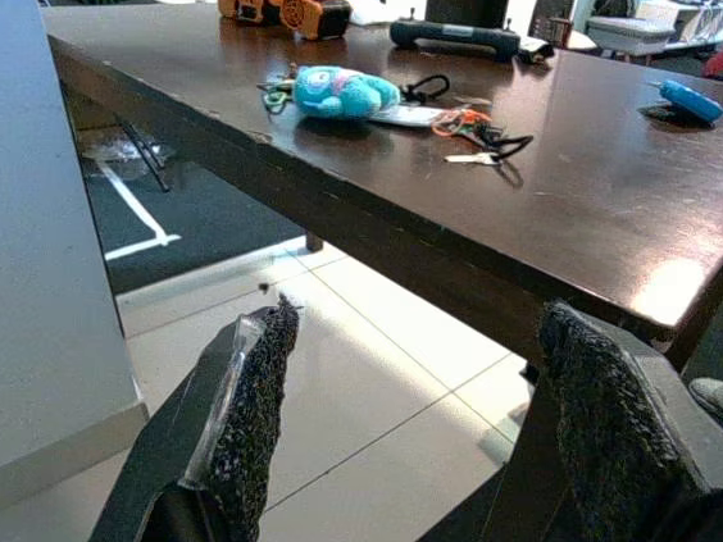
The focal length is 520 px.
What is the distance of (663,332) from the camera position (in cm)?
21.4

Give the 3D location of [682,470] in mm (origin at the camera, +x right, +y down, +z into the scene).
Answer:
(42, 26, 67)

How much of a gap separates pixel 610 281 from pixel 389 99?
24.9cm

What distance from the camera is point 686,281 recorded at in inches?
9.63

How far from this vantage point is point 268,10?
762 millimetres

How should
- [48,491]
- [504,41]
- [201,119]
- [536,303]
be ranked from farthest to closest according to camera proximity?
[48,491] → [504,41] → [201,119] → [536,303]

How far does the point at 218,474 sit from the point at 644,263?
24.9 centimetres

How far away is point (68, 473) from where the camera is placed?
96.9 centimetres

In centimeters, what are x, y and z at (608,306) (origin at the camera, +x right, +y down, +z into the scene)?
(10.9, 1.6, 22.8)

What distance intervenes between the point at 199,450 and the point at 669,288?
0.236m

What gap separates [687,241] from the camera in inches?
11.04

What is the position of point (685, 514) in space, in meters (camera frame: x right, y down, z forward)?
(0.042, 0.032, 0.067)

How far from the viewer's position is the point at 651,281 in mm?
243

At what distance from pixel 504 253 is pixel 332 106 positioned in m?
0.208

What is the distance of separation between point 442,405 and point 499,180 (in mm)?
1000

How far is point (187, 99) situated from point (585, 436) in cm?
46.2

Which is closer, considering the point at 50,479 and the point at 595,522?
the point at 595,522

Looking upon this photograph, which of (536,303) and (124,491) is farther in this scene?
(536,303)

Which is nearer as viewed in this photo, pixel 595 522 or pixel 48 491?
pixel 595 522

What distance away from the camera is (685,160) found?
0.398 metres

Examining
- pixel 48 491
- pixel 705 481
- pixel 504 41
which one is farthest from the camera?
pixel 48 491

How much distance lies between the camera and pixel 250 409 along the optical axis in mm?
83

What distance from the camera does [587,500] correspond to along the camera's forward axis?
8.7 cm
